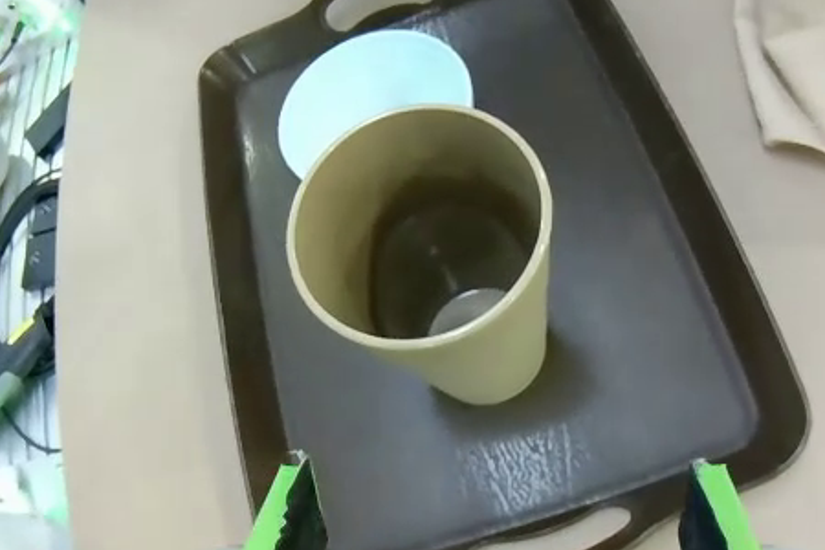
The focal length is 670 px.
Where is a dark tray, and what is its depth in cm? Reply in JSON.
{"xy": [670, 373], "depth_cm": 34.0}
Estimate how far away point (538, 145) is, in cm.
39.9
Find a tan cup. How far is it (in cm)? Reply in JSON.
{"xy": [420, 222], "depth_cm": 29.5}
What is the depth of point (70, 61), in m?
0.730
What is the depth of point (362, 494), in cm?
34.3
